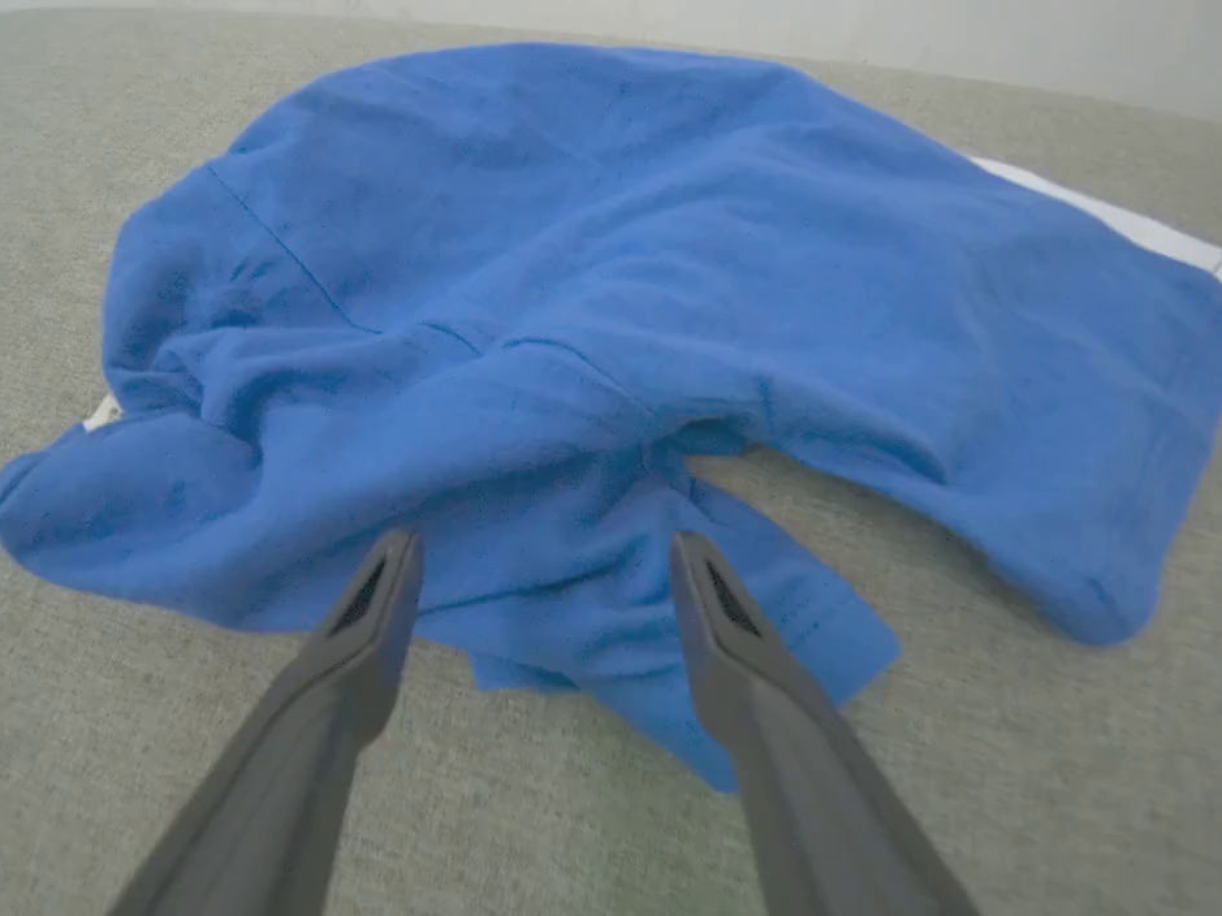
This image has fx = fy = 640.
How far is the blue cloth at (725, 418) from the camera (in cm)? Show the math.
Real size ≈ 28.2 cm
Endpoints: (121, 232), (1162, 554)
Size in the image = √((1162 - 121)² + (554 - 232)²) = 1090 px
Distance from the camera = focal length · real size / size in the image = 640 · 28.2 / 1090 = 16.6 cm
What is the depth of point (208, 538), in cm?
14.4
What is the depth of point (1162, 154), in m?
0.226
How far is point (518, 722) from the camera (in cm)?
14.8
